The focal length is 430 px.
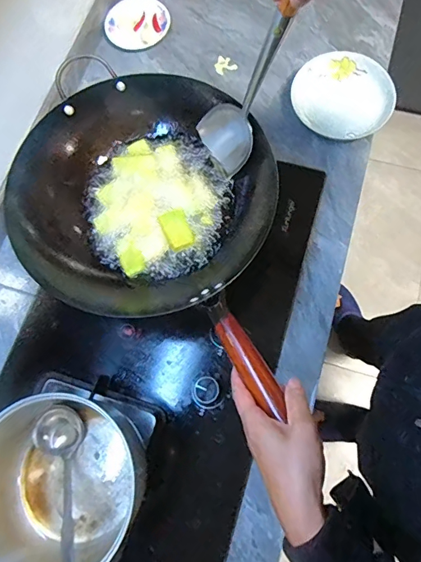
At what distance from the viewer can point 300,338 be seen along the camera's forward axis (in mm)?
685

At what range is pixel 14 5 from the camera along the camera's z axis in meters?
0.76

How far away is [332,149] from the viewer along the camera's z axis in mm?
725

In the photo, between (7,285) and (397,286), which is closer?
(7,285)

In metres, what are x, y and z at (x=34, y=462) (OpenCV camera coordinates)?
(-0.233, 0.239, 0.616)

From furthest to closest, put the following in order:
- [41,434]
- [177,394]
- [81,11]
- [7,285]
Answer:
[81,11] → [7,285] → [177,394] → [41,434]

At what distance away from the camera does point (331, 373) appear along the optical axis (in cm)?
137.2

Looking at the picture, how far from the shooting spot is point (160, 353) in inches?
27.19

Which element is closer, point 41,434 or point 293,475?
point 293,475

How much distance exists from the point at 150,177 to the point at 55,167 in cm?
13.8

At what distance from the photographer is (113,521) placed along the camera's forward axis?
0.59m

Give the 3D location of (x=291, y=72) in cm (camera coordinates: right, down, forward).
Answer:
(15.4, -39.8, 77.2)

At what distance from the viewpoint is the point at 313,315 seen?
0.69 metres

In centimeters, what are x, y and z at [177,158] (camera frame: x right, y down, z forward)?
(-5.2, -19.7, 66.9)

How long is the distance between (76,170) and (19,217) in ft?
0.49

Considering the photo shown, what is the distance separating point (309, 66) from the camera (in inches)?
29.49

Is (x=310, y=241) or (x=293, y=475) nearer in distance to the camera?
(x=293, y=475)

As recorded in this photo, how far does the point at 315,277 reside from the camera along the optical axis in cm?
69.8

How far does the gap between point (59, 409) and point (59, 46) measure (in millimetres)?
704

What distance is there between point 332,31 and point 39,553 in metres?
0.95

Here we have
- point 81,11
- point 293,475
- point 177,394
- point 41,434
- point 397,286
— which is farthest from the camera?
point 397,286

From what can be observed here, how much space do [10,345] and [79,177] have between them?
0.30 m

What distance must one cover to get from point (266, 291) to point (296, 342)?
0.616 feet
